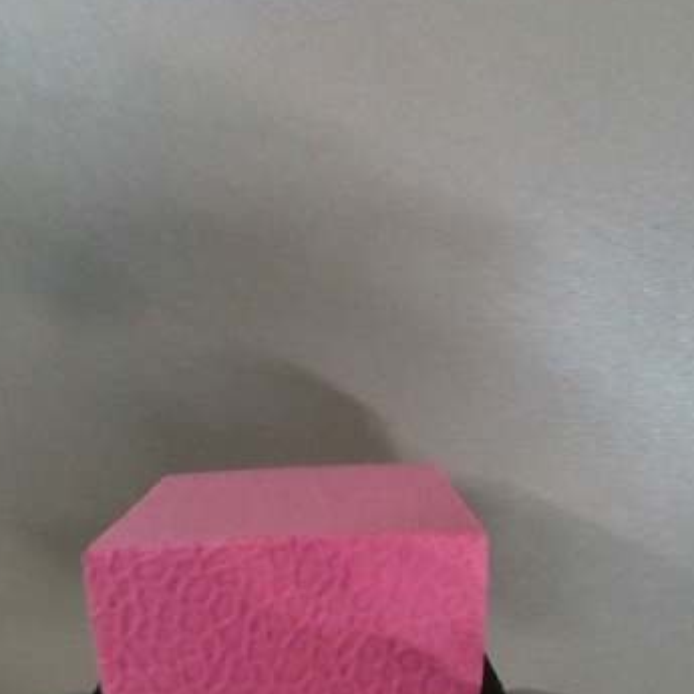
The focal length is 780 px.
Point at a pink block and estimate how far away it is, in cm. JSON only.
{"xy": [288, 614], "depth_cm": 11.4}
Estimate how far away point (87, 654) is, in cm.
22.1
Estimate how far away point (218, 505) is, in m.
0.139
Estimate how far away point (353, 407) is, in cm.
20.7
